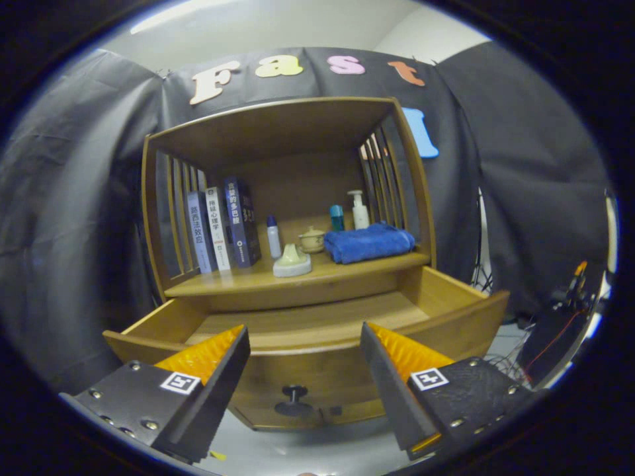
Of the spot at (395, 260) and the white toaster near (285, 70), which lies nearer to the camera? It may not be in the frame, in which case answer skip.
skip
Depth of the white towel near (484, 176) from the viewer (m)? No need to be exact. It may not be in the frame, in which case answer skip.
skip
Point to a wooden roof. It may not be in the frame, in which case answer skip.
(275, 125)
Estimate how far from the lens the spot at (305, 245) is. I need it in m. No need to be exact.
0.61 meters
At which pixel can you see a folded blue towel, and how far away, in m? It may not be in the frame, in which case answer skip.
(369, 242), 0.42 meters
